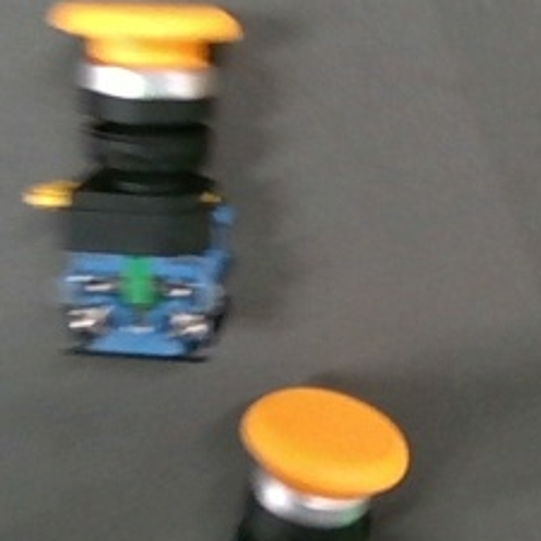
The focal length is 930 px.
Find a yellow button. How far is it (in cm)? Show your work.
Pixel: (330, 446)
Edge pixels: (241, 422), (407, 463)
Apparent size = sqrt((407 - 241)^2 + (463 - 422)^2) = 171 px
True size ≈ 4.0 cm
Depth = focal length * true size / apparent size = 930 * 4.0 / 171 = 21.8 cm
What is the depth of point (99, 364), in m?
0.242
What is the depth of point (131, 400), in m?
0.245
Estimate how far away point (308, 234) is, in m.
0.234
